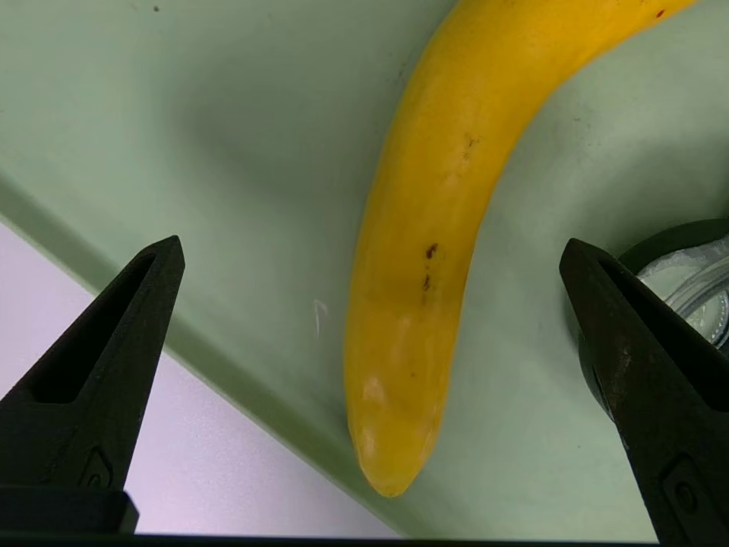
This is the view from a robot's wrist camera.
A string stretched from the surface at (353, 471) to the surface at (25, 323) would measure 14.3 centimeters.
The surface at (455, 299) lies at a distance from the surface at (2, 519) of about 11.5 centimeters.
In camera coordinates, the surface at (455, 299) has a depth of 14.3 centimeters.
